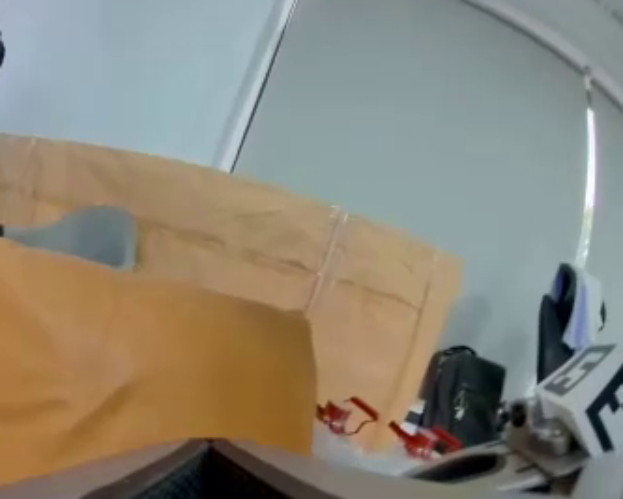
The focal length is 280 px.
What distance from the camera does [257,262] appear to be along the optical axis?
0.819m

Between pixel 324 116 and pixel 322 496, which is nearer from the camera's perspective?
pixel 322 496

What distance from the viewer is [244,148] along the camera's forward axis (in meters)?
1.106

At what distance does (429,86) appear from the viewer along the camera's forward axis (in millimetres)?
1258

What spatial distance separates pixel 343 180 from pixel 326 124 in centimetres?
24.5

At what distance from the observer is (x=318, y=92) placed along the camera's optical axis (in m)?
1.183

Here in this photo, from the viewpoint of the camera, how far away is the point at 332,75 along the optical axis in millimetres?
1202

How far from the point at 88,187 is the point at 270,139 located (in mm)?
720

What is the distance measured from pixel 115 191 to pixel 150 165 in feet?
0.499

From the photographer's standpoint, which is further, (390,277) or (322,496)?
(390,277)

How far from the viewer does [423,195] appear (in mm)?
1187

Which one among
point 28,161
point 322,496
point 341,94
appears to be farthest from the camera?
point 341,94

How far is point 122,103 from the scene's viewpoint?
2.899 ft

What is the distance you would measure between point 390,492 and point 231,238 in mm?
801

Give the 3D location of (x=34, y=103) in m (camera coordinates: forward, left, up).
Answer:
(0.828, 1.166, 0.758)

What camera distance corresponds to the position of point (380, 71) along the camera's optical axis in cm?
123.5

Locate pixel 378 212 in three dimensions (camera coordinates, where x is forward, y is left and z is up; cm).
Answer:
(115.0, -25.9, 14.3)

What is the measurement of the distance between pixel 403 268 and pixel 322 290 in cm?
25.5

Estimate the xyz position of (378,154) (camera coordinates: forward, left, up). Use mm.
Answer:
(1180, -277, 377)

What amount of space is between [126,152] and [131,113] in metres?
0.200

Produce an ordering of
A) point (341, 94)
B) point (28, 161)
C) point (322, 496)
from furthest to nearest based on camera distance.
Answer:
point (341, 94) > point (28, 161) > point (322, 496)

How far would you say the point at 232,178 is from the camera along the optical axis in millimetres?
850

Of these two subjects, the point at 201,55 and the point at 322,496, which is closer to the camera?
the point at 322,496
